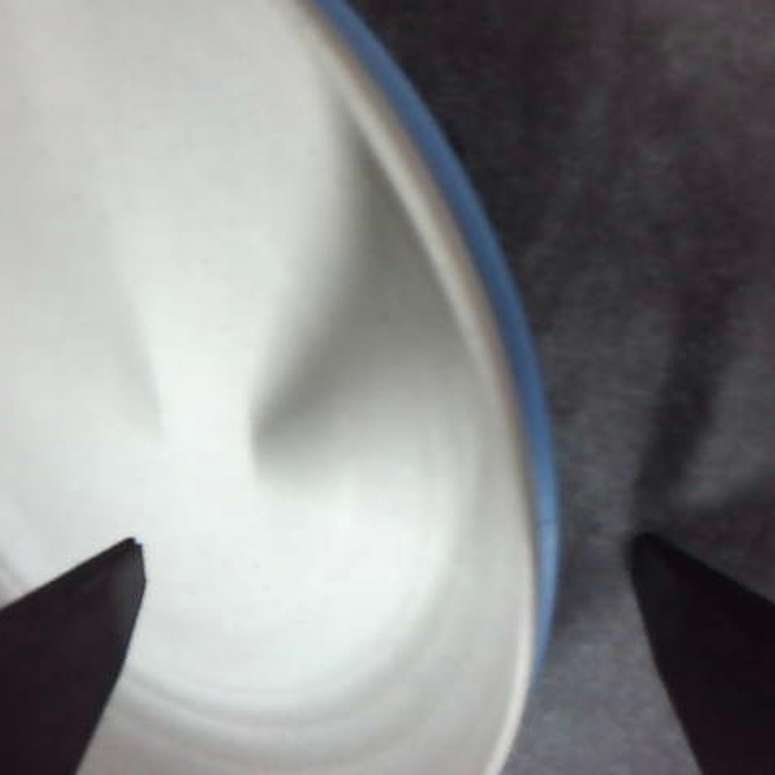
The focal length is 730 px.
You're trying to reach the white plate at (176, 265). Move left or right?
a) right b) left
b)

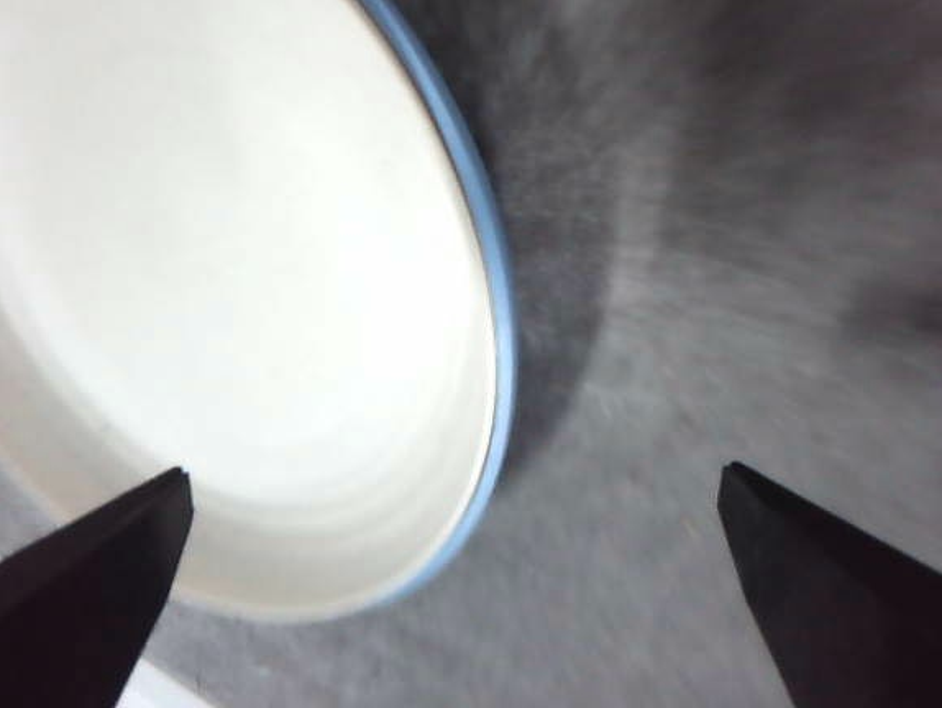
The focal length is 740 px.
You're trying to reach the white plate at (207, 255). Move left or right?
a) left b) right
a)

